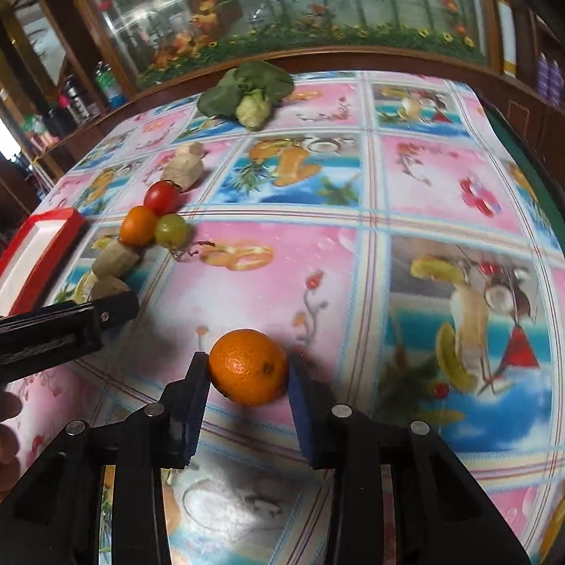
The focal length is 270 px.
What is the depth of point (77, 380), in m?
0.161
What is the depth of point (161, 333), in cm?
16.2
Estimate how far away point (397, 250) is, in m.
0.143
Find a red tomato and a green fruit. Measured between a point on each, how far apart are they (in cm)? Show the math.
Red tomato: pixel (163, 199), depth ≈ 20.9 cm
Green fruit: pixel (173, 232), depth ≈ 18.3 cm
Gap in the image plane ≈ 3.9 cm
Depth gap = 20.9 - 18.3 = 2.6 cm
Distance = √(gap in the image plane² + depth gap²) = √(3.9² + 2.6²) = 4.7 cm
